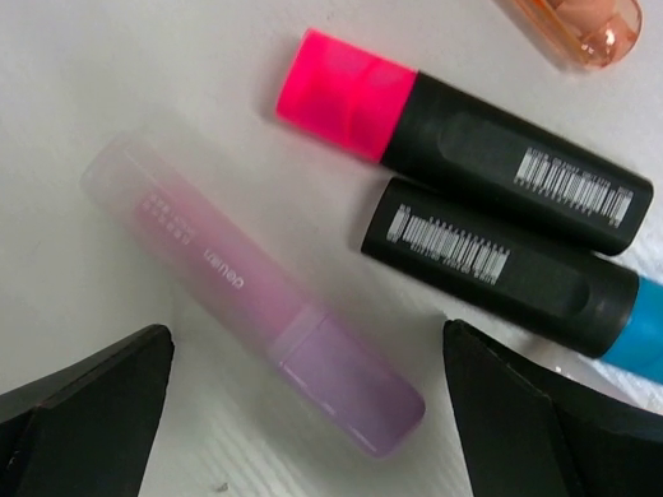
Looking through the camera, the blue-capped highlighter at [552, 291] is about 0.133 metres away.
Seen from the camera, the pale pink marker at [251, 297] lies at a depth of 0.146 metres.
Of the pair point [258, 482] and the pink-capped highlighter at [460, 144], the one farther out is point [258, 482].
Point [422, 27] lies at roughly 0.147 metres from the camera.
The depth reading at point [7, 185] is 0.153 metres.
